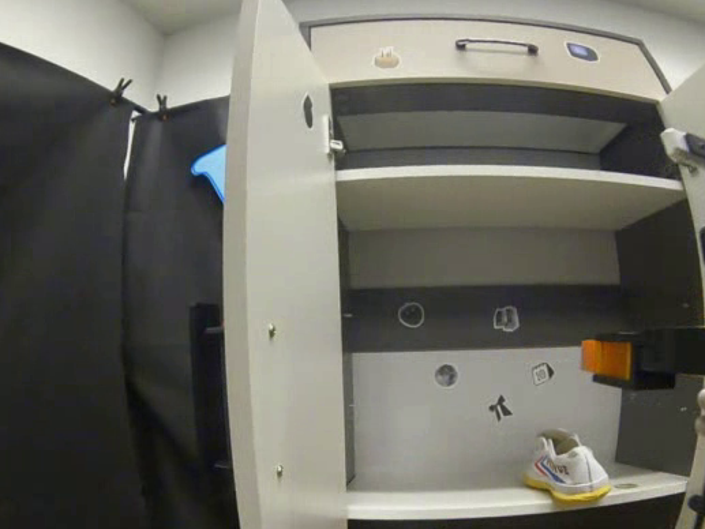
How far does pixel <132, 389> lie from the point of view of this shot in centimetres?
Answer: 83.9 centimetres
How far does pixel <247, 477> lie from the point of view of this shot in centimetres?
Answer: 19.9 centimetres
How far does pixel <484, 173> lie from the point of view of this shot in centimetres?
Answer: 49.1 centimetres
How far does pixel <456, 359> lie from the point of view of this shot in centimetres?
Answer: 65.4 centimetres
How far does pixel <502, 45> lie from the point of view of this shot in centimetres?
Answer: 54.3 centimetres
